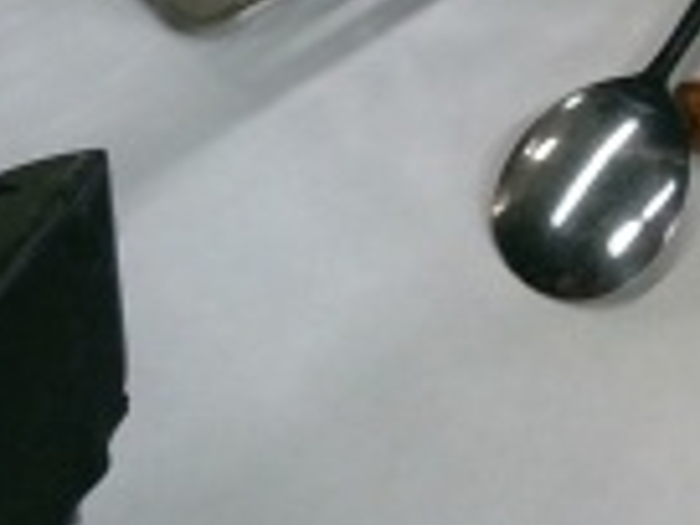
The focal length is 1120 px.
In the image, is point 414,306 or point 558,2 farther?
point 558,2

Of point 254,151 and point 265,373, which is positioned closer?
point 265,373

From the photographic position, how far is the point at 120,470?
200mm

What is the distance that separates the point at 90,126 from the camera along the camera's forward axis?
0.781ft

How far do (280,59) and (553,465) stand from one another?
0.108 meters

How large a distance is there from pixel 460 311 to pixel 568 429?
1.21 inches

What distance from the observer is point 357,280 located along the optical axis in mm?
222

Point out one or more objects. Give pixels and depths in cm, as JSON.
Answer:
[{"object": "spoon", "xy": [594, 187], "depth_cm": 22.5}]

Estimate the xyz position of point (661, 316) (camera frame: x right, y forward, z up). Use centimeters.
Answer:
(6.2, 22.1, -1.1)

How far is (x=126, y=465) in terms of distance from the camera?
0.660ft

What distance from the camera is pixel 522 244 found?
0.225 meters

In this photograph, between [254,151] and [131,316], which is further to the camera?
[254,151]

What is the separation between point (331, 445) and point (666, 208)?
8.4 centimetres

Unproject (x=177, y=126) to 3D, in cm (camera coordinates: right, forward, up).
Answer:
(-3.6, 23.9, 2.9)

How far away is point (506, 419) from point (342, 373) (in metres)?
0.032

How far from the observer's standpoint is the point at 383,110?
0.245 m

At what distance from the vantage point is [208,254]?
224 millimetres

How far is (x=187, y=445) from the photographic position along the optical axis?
203 mm
